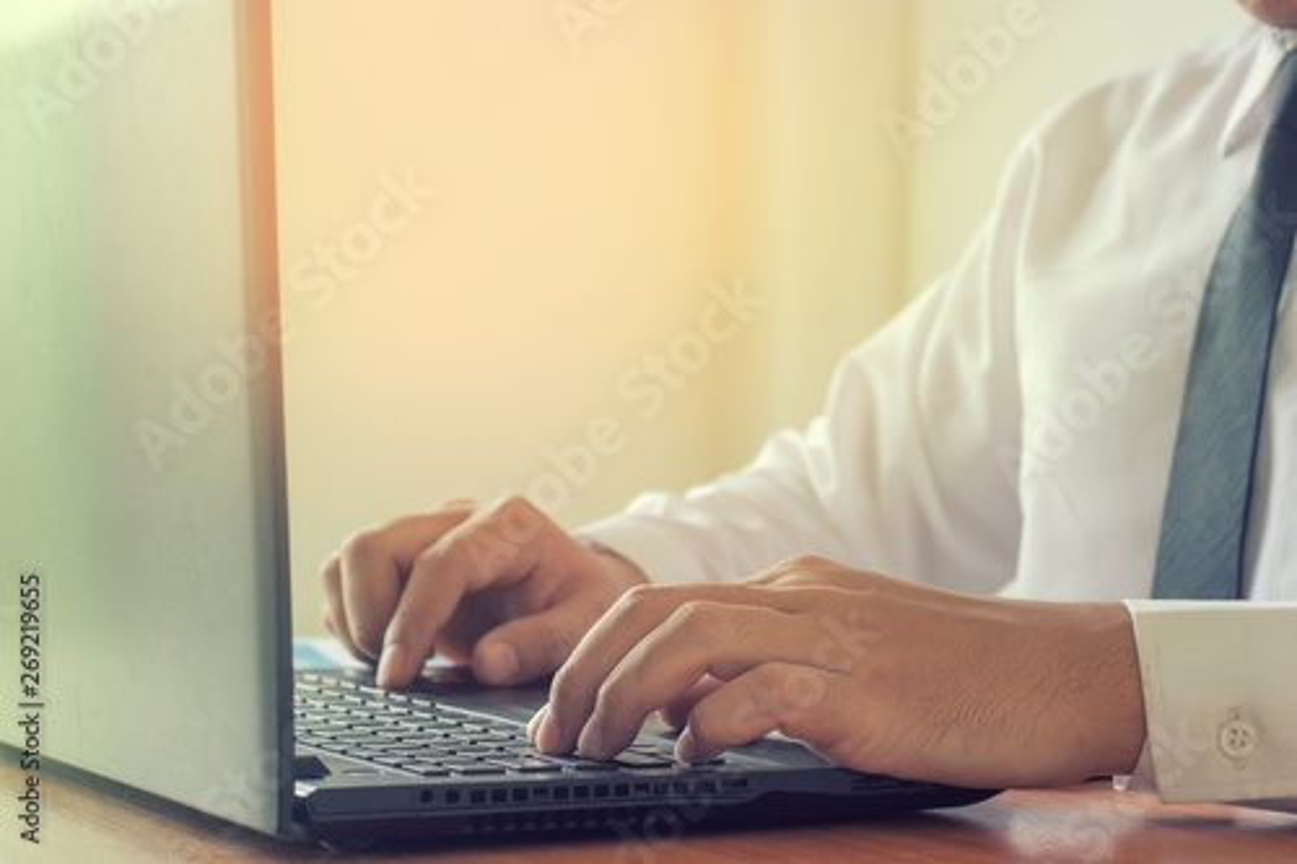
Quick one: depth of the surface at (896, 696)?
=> The camera is 71.7 cm from the surface at (896, 696).
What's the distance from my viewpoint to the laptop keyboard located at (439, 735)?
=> It's about 73.6 cm away.
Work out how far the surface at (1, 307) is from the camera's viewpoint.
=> That's 70.7 cm.
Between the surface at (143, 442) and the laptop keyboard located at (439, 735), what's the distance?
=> 14.8 cm
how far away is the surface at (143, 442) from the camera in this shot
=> Close to 63.9 cm.
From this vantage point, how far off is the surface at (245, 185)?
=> 59.0 cm.
